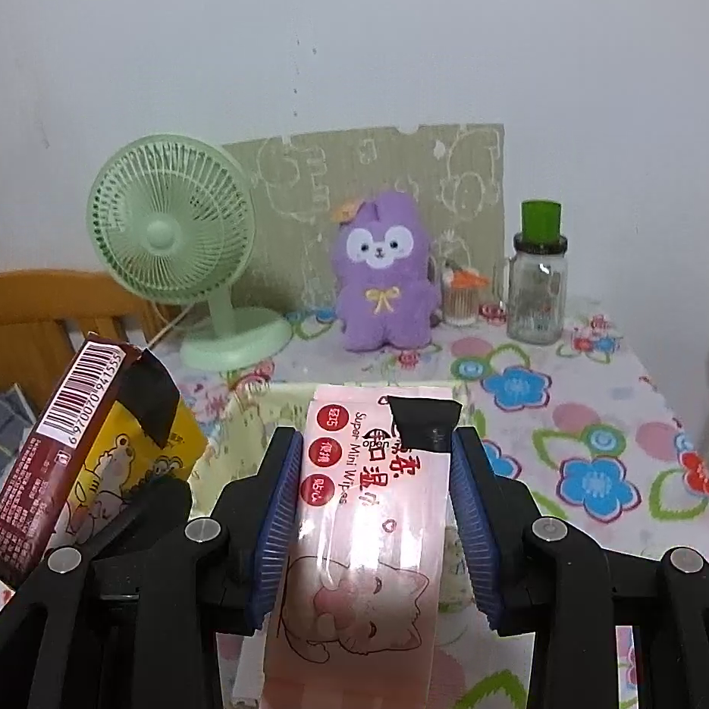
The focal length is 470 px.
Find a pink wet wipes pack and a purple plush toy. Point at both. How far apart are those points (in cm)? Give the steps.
Pink wet wipes pack: at (368, 531), depth ≈ 10.3 cm
Purple plush toy: at (382, 280), depth ≈ 60.9 cm
Difference in the image plane ≈ 10.5 cm
Depth difference = 60.9 - 10.3 = 50.6 cm
Total distance = √(difference in the image plane² + depth difference²) = √(10.5² + 50.6²) = 51.7 cm
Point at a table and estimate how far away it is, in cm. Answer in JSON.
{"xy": [597, 433], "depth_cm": 43.4}
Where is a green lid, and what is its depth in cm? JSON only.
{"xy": [541, 221], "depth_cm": 54.2}
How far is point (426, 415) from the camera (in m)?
0.121
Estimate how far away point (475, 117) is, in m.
0.615
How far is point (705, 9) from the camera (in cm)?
47.4
